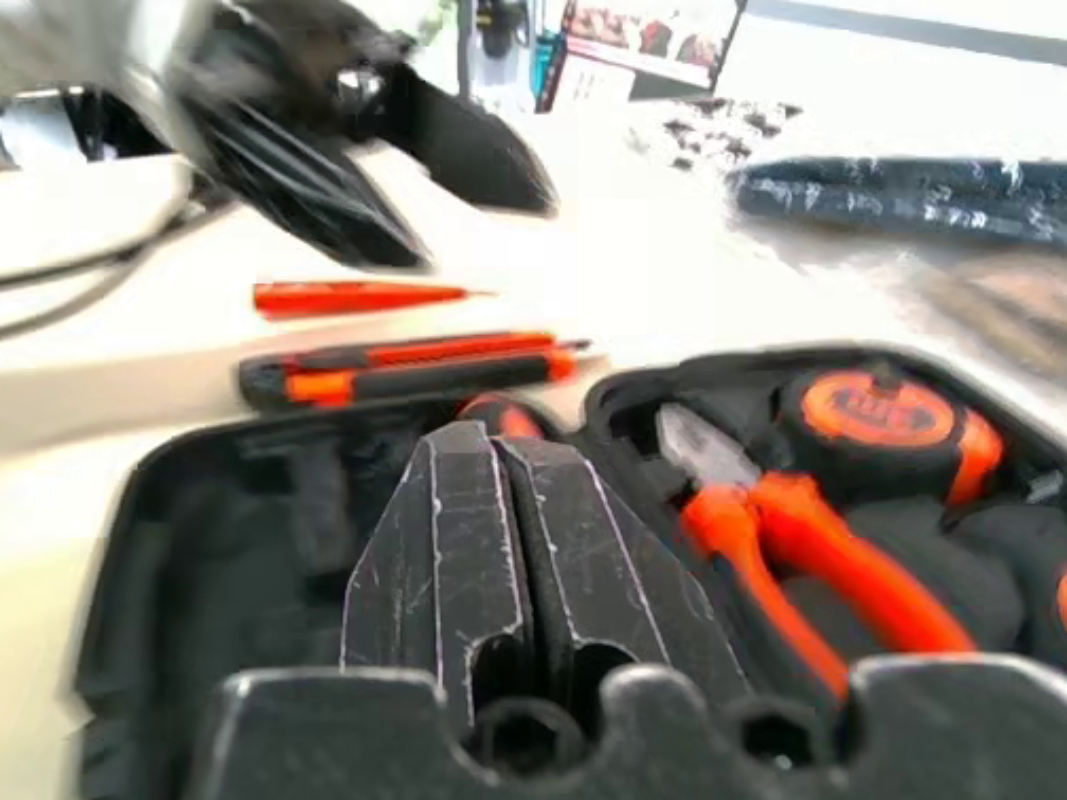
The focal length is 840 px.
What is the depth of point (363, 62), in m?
0.25
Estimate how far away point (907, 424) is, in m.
0.26
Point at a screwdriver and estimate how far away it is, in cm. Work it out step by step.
Pixel: (284, 299)
Opposite edges: (255, 300), (445, 300)
Apparent size = 445 - 255 = 190 px
Real size ≈ 9.5 cm
Depth = focal length * real size / apparent size = 840 * 9.5 / 190 = 42.0 cm
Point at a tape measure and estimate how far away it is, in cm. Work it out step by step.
Pixel: (873, 434)
Opposite edges: (783, 432), (997, 436)
Apparent size = sqrt((997 - 783)^2 + (436 - 432)^2) = 214 px
Real size ≈ 6.6 cm
Depth = focal length * real size / apparent size = 840 * 6.6 / 214 = 25.9 cm
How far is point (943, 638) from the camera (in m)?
0.20
